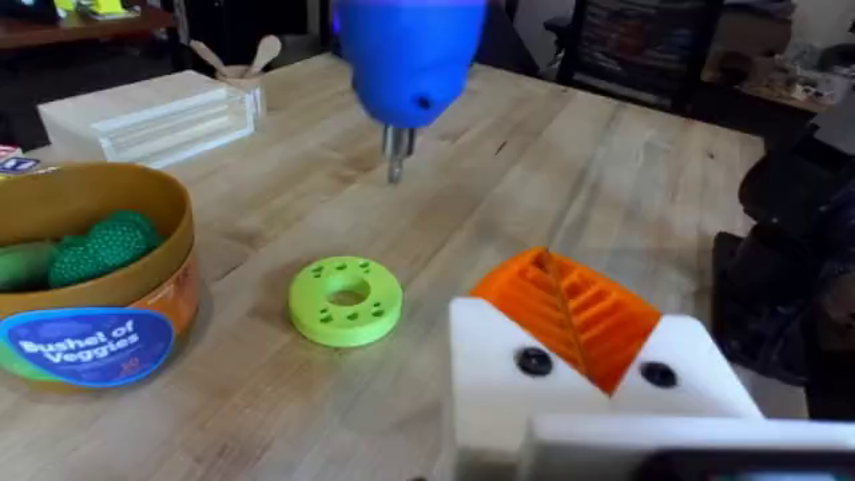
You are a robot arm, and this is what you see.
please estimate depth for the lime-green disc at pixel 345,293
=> Approximately 0.397 meters.
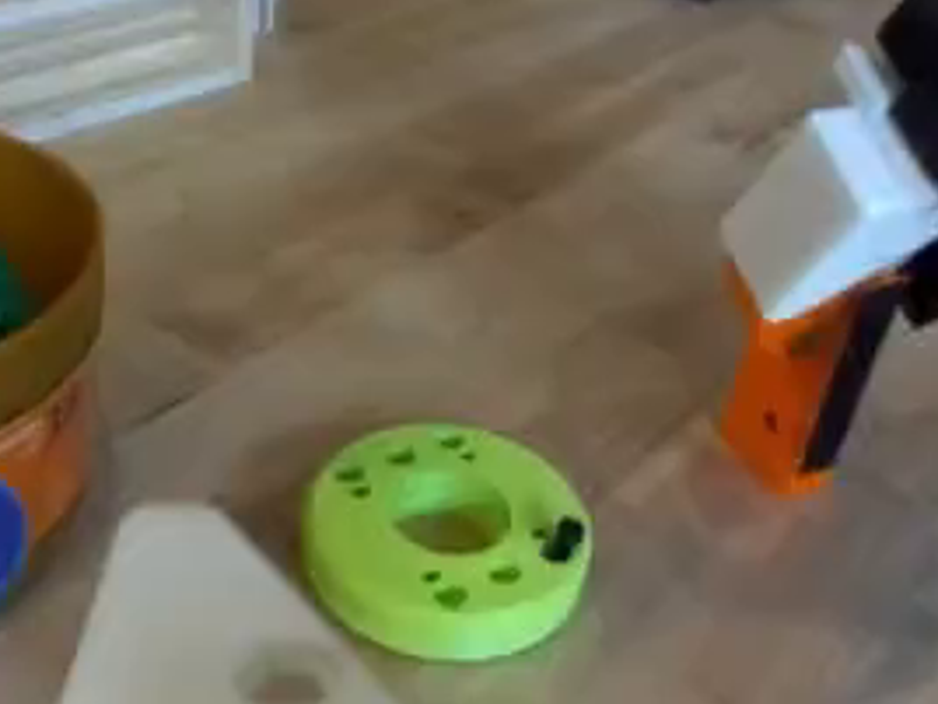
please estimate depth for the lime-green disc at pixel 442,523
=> Approximately 0.405 meters.
